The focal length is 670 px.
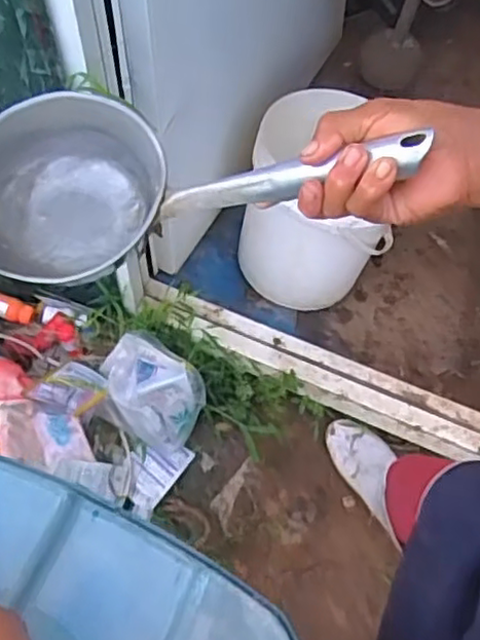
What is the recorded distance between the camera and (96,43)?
72.7 centimetres

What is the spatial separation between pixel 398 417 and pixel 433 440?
0.065 metres

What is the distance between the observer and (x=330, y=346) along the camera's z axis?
1367 mm

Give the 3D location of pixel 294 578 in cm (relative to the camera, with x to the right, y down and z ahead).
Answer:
(8.8, 41.4, 120.8)

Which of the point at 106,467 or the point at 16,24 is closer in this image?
the point at 16,24

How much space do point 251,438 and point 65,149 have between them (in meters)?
0.729

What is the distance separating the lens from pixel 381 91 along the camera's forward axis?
5.467 feet

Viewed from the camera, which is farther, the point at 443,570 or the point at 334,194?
the point at 443,570

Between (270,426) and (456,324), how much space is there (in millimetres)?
461

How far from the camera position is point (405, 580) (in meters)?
0.692

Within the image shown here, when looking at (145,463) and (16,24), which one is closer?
(16,24)

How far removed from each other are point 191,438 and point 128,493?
0.463ft

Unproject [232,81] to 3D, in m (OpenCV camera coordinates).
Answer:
(-0.019, -0.678, 1.819)

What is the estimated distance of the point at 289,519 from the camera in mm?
1219

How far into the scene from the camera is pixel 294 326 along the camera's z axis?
134.5 centimetres

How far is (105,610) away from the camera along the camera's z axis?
43.0 centimetres

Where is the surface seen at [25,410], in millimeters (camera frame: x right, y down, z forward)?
(-364, 146, 1168)

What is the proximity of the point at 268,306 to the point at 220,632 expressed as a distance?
0.954 meters

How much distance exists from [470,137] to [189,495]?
0.977m

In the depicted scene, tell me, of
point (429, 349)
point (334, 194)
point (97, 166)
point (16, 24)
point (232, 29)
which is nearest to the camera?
point (334, 194)

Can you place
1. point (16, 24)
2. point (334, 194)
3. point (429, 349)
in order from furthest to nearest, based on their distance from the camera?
1. point (429, 349)
2. point (16, 24)
3. point (334, 194)

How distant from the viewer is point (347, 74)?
166.8cm

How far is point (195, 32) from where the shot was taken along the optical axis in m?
1.573
